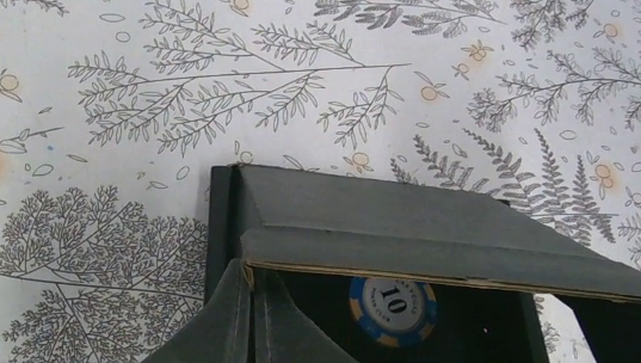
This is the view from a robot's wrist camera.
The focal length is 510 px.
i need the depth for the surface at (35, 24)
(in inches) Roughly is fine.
Around 9 inches

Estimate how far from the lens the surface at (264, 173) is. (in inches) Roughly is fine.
Around 9 inches

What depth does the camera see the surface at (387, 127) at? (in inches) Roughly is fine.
Around 10 inches

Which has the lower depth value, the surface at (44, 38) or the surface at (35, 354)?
The surface at (35, 354)

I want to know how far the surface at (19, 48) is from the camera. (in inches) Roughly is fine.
Around 9 inches

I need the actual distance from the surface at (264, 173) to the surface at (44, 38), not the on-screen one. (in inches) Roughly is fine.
Around 5 inches

